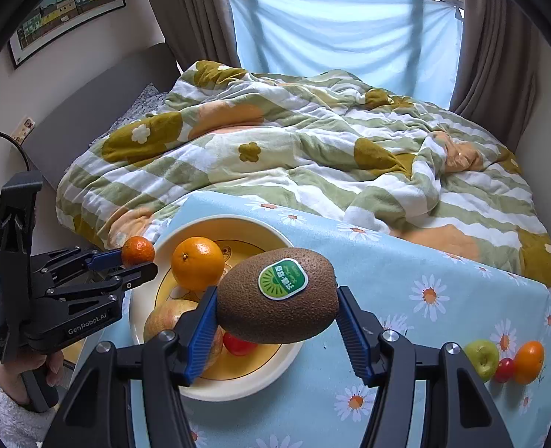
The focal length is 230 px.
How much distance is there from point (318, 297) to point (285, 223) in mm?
196

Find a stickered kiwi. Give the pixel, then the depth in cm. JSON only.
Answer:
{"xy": [278, 301], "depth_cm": 9.2}

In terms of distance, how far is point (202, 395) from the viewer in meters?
0.149

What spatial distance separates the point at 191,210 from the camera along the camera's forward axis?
326 mm

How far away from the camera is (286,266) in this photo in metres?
0.101

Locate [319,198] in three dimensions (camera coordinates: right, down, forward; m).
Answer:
(0.099, -0.057, 0.504)

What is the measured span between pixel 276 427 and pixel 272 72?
159.8 cm

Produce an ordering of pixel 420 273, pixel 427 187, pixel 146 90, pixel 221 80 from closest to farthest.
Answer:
pixel 420 273 → pixel 427 187 → pixel 221 80 → pixel 146 90

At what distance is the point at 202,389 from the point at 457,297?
0.967 ft

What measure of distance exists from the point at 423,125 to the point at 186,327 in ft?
3.036

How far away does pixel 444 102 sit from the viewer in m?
0.929

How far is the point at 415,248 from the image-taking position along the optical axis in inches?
9.79

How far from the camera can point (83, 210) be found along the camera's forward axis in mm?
630

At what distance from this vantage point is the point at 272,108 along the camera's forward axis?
0.729 m

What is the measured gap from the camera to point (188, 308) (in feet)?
0.562

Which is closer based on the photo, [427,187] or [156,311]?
[156,311]

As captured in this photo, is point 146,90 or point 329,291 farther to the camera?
point 146,90

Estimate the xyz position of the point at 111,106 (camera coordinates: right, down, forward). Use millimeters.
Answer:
(-868, -635, 849)
